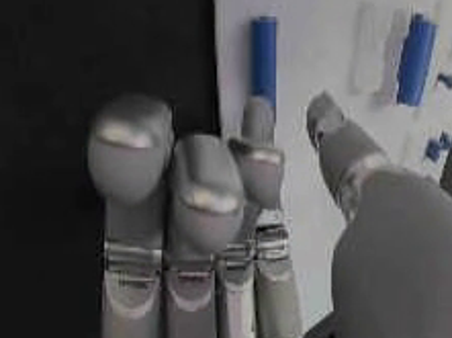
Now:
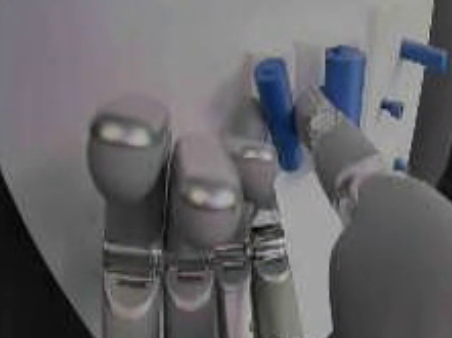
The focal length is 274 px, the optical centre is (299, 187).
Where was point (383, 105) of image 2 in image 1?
[440, 77]
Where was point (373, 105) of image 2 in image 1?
[432, 70]
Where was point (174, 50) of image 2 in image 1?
out of view
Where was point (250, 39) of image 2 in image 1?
out of view
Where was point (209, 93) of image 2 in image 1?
[344, 7]
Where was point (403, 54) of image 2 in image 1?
out of view
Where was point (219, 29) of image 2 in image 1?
out of view
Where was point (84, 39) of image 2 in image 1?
out of view
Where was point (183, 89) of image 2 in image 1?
out of view
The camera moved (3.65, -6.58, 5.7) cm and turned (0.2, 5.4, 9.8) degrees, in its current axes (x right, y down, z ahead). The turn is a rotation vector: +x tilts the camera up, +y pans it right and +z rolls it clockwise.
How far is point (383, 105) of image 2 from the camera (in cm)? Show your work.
In image 1: (440, 77)
Lens distortion: too large to triangulate
Depth by eye: about 22.9 cm
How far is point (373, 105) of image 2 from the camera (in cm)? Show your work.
In image 1: (432, 70)
Lens distortion: too large to triangulate
Depth by eye: about 22.2 cm
